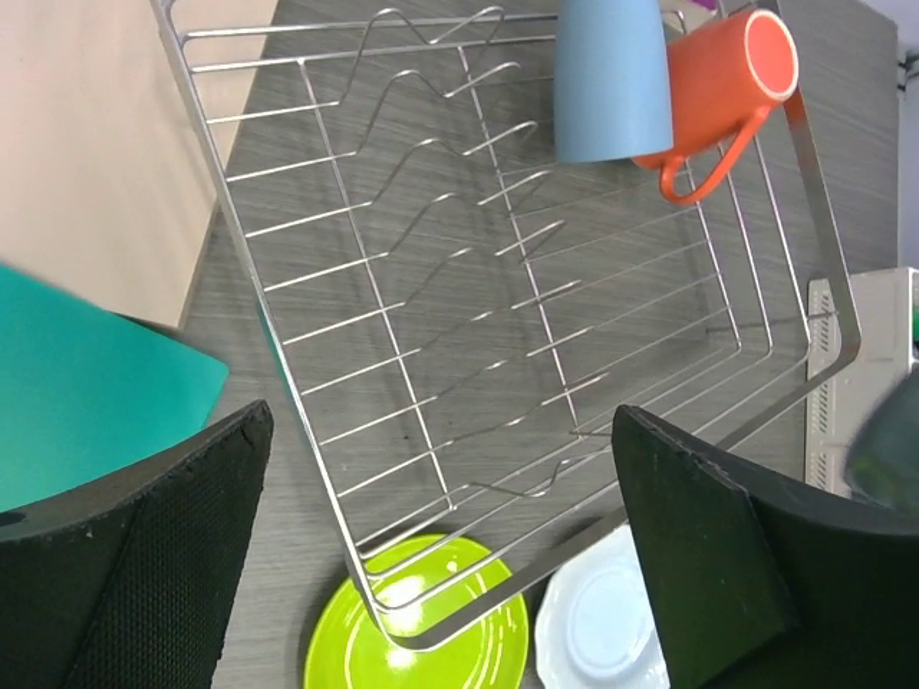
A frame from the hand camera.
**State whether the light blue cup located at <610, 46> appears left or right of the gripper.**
Right.

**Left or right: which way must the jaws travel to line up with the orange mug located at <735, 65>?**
Right.

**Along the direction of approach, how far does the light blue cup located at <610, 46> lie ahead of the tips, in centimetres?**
26.8 centimetres.

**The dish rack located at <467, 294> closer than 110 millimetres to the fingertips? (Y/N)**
N.

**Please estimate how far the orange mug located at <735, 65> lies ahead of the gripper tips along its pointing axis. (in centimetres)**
27.2 centimetres.

